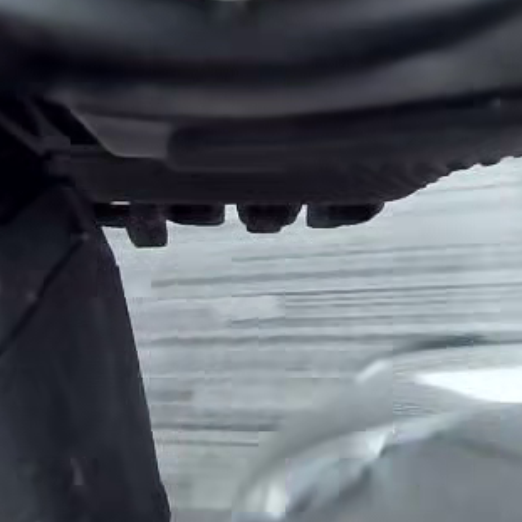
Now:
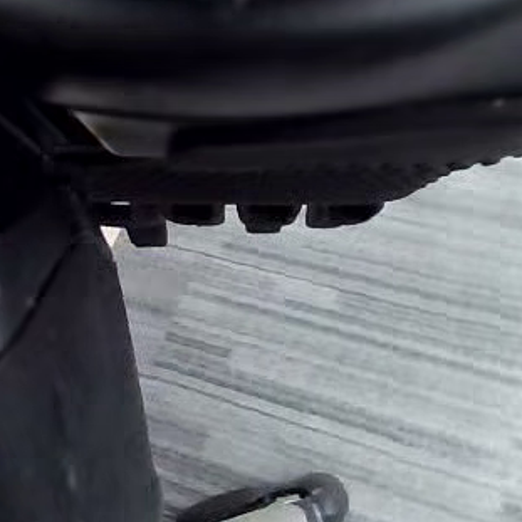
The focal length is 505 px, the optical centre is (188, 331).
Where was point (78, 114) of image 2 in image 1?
on the gripper
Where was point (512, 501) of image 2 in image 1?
hidden
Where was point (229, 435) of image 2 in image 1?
[205, 480]
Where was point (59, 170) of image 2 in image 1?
on the gripper
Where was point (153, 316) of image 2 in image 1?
hidden
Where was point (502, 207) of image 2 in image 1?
hidden
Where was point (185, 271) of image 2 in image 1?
hidden
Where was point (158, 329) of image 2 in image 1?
hidden
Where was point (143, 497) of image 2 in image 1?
on the gripper
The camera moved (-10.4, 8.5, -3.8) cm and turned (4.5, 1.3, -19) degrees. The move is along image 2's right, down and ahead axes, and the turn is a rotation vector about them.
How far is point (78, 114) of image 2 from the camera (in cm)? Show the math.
Match in image 1: it moves with the camera, so can't triangulate
Depth by eye ~ 5.3 cm
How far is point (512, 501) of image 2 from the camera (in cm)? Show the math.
Match in image 1: hidden, so can't triangulate
Depth by eye ~ 52.6 cm
